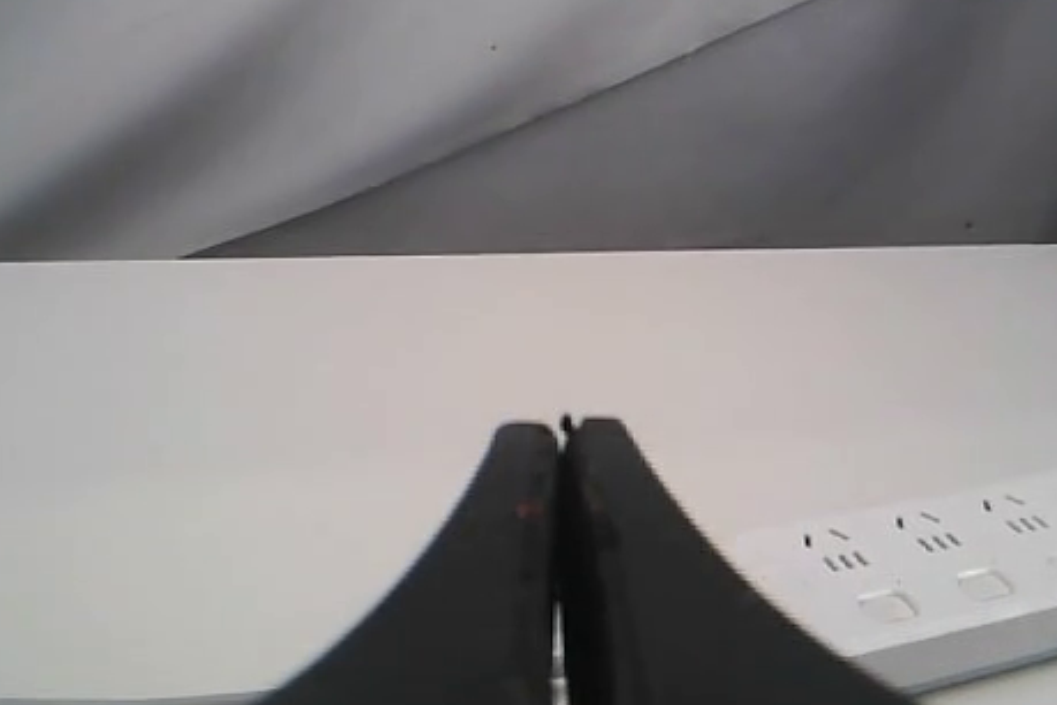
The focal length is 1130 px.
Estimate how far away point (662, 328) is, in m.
0.653
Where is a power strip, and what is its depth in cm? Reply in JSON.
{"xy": [1035, 577], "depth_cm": 41.6}
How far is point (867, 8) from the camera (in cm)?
96.8
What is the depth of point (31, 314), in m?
0.609
